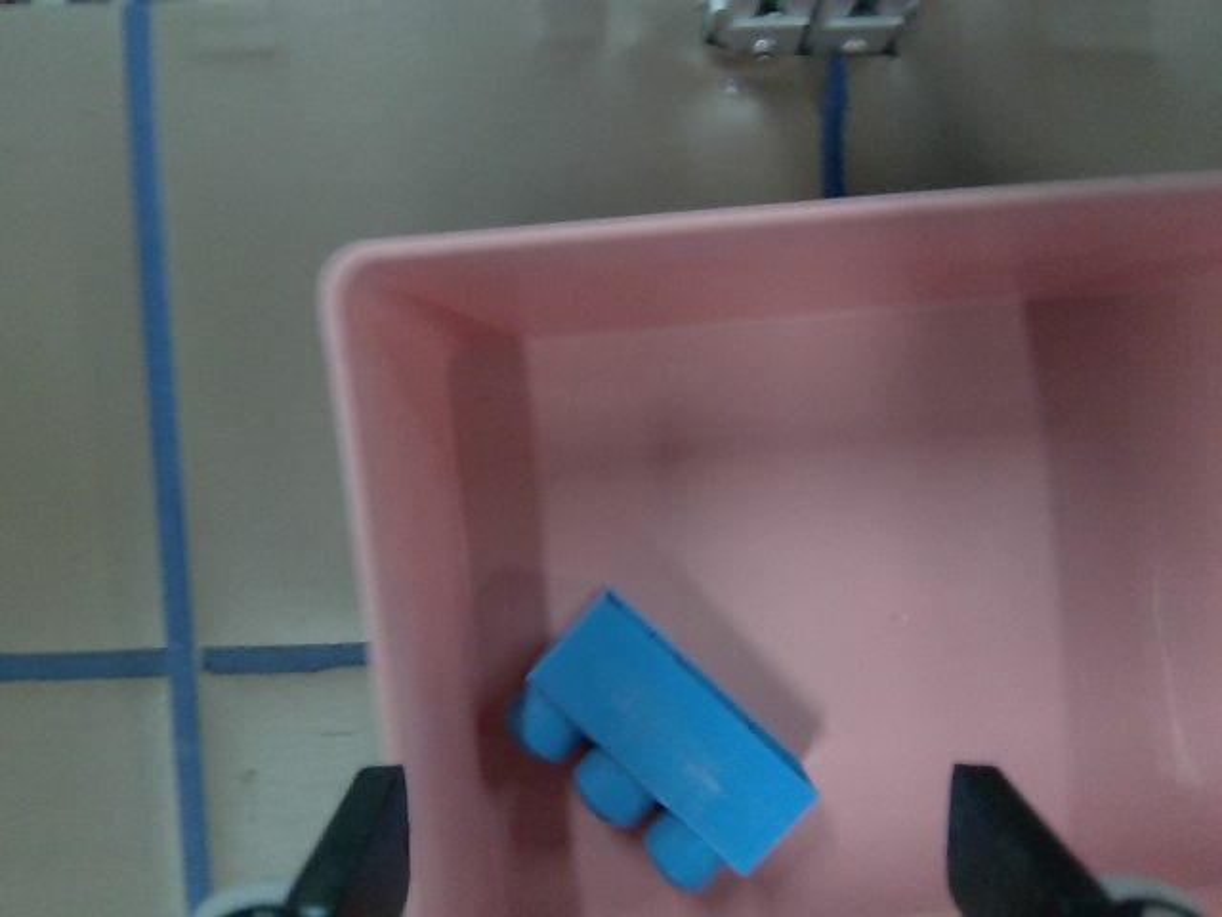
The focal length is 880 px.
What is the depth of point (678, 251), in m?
0.243
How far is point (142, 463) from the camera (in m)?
0.351
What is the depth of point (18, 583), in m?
0.353
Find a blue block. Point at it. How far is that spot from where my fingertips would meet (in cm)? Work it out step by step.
Where the fingertips would meet: pixel (684, 778), depth ≈ 16.0 cm
Blue block: pixel (680, 749), depth ≈ 31.0 cm
Ahead = object depth - fingertip depth = 31.0 - 16.0 = 15.0 cm
Right of the fingertips ≈ 1.0 cm
Down from the fingertips ≈ 4.4 cm
Distance = sqrt(ahead^2 + right^2 + down^2) = sqrt(15.0^2 + 1.0^2 + 4.4^2) = 15.7 cm
